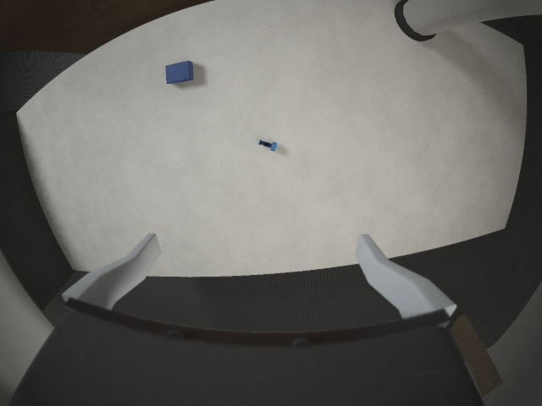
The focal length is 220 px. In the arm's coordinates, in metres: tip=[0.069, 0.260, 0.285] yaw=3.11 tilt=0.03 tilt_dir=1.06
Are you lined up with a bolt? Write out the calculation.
Bolt: at (268, 145)
Going straight down, the gripper lands at: (270, 145)
Offset right in the picture ~ -0.003 m
Offset up in the picture ~ 0.001 m
Picture right, in the arm's axes = (cos(yaw), sin(yaw)) = (cos(3.11), sin(3.11)) = (-1.000, 0.032)
Picture up, in the arm's axes = (-sin(yaw), cos(yaw)) = (-0.032, -1.000)
Move = offset right * picture right + offset up * picture up = -0.003 * (-1.000, 0.032) + 0.001 * (-0.032, -1.000) = (0.003, -0.001) m
Target = tip + move = (0.069, 0.260) + (0.003, -0.001) = (0.072, 0.259) m
Distance to move = sqrt(0.003**2 + (-0.001)**2) = 0.003 m
Lined up (within 0.02 m)? 0.003 < 0.02, so yes
